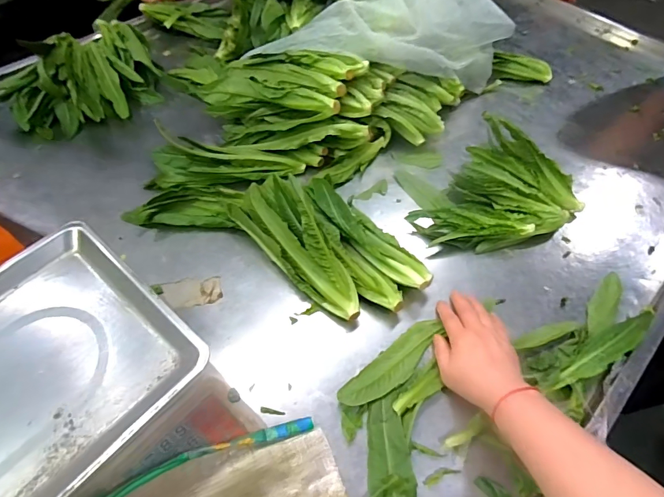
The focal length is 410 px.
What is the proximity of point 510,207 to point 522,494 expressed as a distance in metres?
0.381

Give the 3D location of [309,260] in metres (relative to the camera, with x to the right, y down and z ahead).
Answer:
(-0.030, 0.016, 0.533)

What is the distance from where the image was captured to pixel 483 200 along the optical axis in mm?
615

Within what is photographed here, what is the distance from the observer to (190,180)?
2.052ft

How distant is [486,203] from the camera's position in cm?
61.3

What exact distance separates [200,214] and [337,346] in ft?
0.921

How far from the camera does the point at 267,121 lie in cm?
67.4

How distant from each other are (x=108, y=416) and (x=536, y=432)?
0.382m

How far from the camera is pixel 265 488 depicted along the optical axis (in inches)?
16.44

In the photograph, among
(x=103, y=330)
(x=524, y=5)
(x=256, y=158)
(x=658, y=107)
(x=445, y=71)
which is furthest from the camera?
(x=524, y=5)

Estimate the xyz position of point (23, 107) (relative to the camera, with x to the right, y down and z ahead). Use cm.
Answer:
(-52.8, -24.1, 69.8)

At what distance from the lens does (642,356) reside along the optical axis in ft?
1.601

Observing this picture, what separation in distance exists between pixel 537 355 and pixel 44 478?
1.723 ft

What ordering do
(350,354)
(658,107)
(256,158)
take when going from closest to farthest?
1. (350,354)
2. (256,158)
3. (658,107)

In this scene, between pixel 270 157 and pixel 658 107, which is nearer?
pixel 270 157

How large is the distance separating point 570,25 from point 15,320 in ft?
3.920

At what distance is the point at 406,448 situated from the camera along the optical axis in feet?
1.426

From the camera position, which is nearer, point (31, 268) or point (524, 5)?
point (31, 268)

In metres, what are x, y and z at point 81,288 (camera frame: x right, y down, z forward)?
(-0.267, 0.043, 0.434)

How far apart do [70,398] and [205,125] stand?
1.645 feet

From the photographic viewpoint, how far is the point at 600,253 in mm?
609

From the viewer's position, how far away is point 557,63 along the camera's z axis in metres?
0.871

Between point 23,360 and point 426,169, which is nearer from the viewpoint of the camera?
point 23,360
